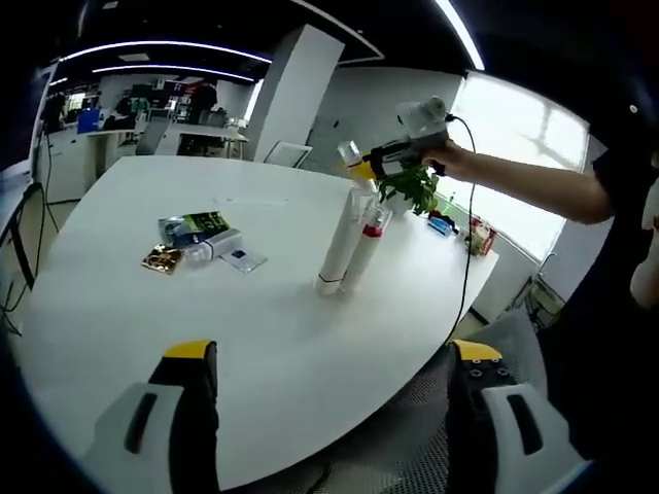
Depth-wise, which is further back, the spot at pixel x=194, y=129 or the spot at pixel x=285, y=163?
That's the spot at pixel x=194, y=129.
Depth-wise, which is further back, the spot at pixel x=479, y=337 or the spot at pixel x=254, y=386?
That's the spot at pixel x=479, y=337.
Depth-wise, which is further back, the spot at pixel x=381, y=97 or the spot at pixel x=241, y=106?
That's the spot at pixel x=241, y=106.
